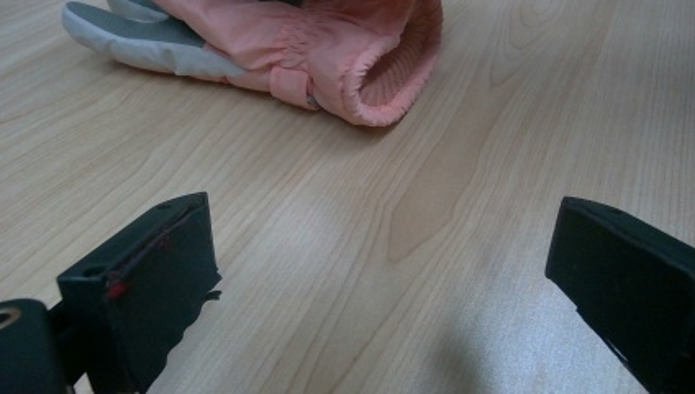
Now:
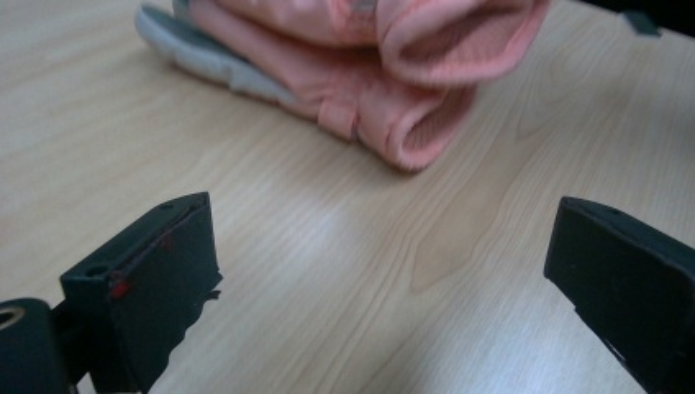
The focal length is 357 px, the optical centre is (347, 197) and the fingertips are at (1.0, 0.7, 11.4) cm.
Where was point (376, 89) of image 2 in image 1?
[325, 41]
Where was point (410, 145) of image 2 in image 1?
[371, 98]
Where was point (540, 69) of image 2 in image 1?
[508, 13]
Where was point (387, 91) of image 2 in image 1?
[337, 40]
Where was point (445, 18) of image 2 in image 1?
out of view
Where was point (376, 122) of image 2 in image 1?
[329, 78]
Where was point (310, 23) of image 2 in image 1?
out of view
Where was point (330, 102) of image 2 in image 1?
[280, 68]
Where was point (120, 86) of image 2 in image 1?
[60, 94]
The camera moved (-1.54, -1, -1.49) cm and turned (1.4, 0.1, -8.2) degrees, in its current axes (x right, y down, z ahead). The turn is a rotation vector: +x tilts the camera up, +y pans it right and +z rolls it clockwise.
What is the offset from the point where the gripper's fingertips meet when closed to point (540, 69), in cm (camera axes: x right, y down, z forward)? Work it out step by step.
Same point in image 1: (508, 13)
Lens distortion: small
Without the rotation = (508, 13) rotated by (-1.4, -0.1, 8.2) degrees = (529, 48)
Disparity in y = 48 - 69 = -21 px
Pixels from centre = 48 - 197 = -149 px
Depth = (focal length × move down - pixels from centre × move ahead) / disparity = (357 × (-1) - (-149) × (-1.49)) / (-21) = (-357 - 222.01) / (-21) = -579.01 / (-21) = 27.6 cm
Right of the camera = (x - centre x) × depth / focal length = (540 - 347) × 27.6 / 357 = 14.9 cm
Down from the camera = (y - centre y) × depth / focal length = (69 - 197) × 27.6 / 357 = -9.9 cm
Offset = (right, down, depth) - fingertips = (14.9, -9.9, 27.6) - (1.0, 0.7, 11.4) = (13.9, -10.6, 16.2) cm
Would closing now pinch that exact spot? no
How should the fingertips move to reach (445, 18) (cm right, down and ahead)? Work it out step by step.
Same point in image 1: out of view, so can't triangulate
Estimated depth ≈ 14.0 cm
Right of the camera = (x - centre x) × depth / focal length = (445 - 347) × 14.0 / 357 = 3.8 cm
Down from the camera = (y - centre y) × depth / focal length = (18 - 197) × 14.0 / 357 = -7.0 cm
Offset = (right, down, depth) - fingertips = (3.8, -7.0, 14.0) - (1.0, 0.7, 11.4) = (2.8, -7.7, 2.6) cm
Would closing now pinch that exact spot? no
